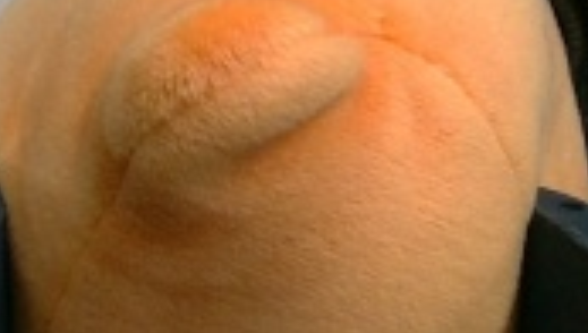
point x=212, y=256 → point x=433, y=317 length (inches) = 1
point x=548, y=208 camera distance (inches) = 4
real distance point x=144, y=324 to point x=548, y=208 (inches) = 2
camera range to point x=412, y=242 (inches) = 3
